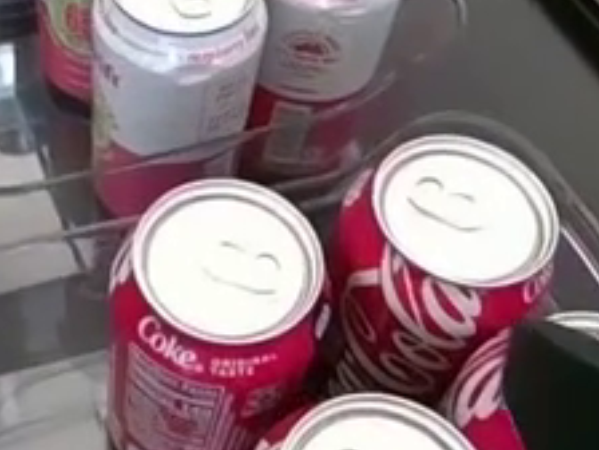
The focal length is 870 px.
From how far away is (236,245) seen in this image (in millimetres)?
251

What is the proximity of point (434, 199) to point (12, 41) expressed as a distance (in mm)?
275

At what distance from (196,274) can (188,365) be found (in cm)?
2.5

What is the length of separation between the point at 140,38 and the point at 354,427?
14.9 cm

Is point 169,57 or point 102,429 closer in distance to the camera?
point 169,57

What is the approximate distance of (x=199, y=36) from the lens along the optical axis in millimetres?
296

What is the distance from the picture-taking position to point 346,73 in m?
0.36

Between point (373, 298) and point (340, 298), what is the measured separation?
0.01m

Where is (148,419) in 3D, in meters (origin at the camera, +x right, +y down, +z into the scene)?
(-0.048, 0.061, 0.273)

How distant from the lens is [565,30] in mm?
534

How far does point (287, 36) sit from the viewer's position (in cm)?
34.5

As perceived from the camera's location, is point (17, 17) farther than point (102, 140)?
Yes

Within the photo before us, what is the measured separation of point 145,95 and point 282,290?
10.2cm

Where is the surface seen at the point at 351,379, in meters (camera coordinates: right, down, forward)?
(0.015, 0.051, 0.302)

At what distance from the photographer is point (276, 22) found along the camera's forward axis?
1.120ft

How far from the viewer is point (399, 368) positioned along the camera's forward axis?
28.2 centimetres

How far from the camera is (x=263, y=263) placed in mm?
250

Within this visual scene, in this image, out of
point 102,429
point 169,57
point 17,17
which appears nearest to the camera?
point 169,57

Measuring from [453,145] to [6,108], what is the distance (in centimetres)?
24.0

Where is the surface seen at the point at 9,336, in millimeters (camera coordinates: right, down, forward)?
(-122, 47, 354)

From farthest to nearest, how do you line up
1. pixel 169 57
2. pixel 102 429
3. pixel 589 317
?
pixel 102 429 → pixel 169 57 → pixel 589 317

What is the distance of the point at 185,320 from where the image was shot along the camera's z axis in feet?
0.77

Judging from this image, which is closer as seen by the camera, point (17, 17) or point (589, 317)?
point (589, 317)
